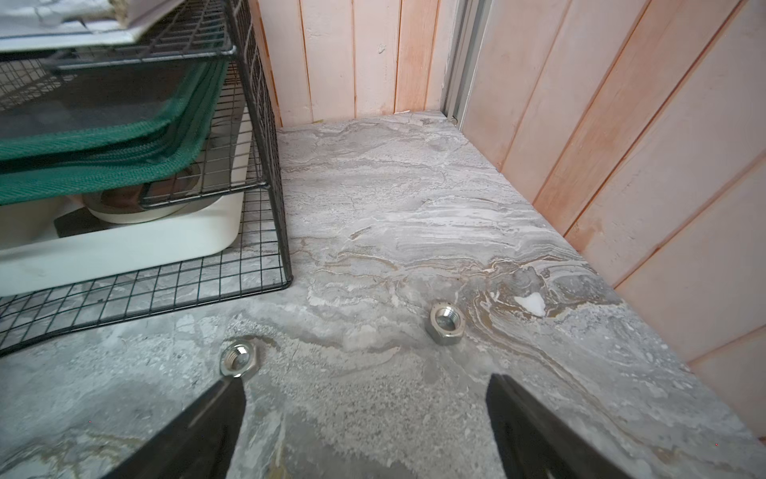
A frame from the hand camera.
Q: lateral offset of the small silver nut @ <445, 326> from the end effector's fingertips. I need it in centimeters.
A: right 5.3
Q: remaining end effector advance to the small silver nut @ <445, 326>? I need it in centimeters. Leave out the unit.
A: 8.1
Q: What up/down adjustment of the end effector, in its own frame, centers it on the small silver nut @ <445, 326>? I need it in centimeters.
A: down 5.0
